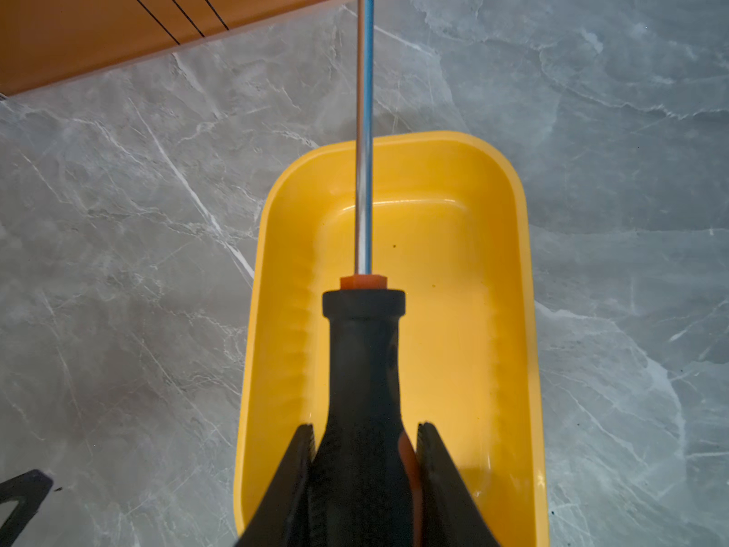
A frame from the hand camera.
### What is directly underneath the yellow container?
A grey, marble-patterned surface

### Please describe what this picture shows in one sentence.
A gripper holds a screwdriver with a dark handle above an empty yellow tray on a grey, marble-patterned surface.

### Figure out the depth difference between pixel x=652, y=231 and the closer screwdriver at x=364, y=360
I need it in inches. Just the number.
4.5

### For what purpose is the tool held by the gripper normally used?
Turning screws

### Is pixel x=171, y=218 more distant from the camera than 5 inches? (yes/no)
yes

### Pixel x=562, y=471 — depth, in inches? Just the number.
7.5

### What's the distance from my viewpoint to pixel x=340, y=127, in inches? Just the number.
11.1

